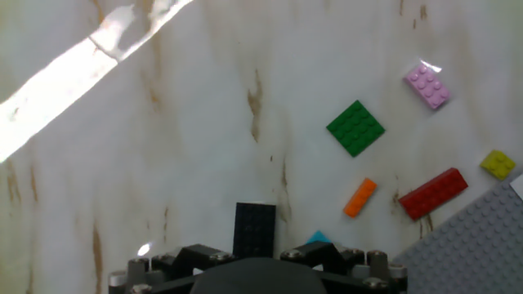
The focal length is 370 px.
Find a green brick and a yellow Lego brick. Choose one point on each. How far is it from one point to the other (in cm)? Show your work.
Green brick: pixel (355, 127), depth ≈ 28.4 cm
Yellow Lego brick: pixel (496, 163), depth ≈ 27.3 cm
Gap across the image ≈ 10.4 cm
Depth gap = 28.4 - 27.3 = 1.1 cm
Total distance = √(gap across the image² + depth gap²) = √(10.4² + 1.1²) = 10.5 cm
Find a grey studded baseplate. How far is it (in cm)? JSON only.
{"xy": [466, 260], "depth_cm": 28.5}
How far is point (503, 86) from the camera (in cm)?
27.8
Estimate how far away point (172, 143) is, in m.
0.297
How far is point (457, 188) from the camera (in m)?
0.275
